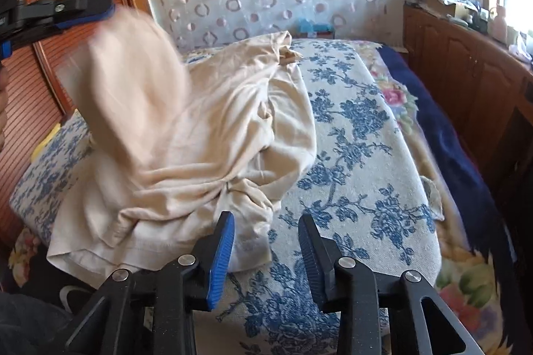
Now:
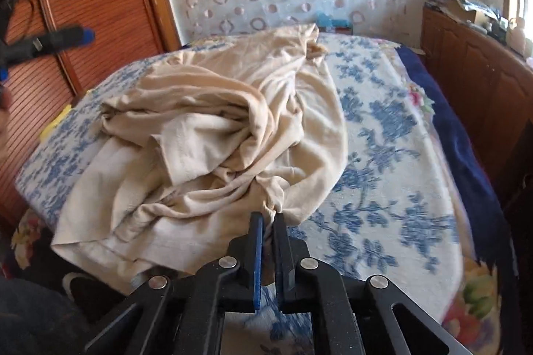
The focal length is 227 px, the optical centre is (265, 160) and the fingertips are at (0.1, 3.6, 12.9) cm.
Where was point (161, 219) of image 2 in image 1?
[139, 223]
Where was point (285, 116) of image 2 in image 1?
[255, 122]
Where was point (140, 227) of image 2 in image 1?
[123, 233]
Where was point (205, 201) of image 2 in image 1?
[180, 204]
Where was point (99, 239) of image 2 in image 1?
[88, 247]
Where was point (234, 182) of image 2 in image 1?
[207, 185]
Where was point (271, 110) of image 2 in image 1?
[241, 117]
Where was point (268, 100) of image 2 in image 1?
[239, 107]
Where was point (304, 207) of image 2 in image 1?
[274, 206]
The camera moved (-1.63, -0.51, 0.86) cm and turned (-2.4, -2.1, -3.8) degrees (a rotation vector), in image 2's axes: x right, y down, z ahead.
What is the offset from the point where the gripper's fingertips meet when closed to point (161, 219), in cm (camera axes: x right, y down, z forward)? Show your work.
In image 1: (139, 223)
Lens distortion: too large to triangulate
Depth: about 13.8 cm
Right of the camera: about -7.0 cm
Down from the camera: about 4.0 cm
Offset = (right, down, depth) - fingertips = (-7.0, 4.0, 13.8) - (0.1, 3.6, 12.9) = (-7.1, 0.4, 0.9) cm
Would closing now pinch that exact spot? no
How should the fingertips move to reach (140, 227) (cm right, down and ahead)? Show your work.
In image 1: (123, 233)
Lens distortion: too large to triangulate
Depth: about 13.7 cm
Right of the camera: about -8.8 cm
Down from the camera: about 4.8 cm
Offset = (right, down, depth) - fingertips = (-8.8, 4.8, 13.7) - (0.1, 3.6, 12.9) = (-8.9, 1.2, 0.8) cm
Would closing now pinch that exact spot? no
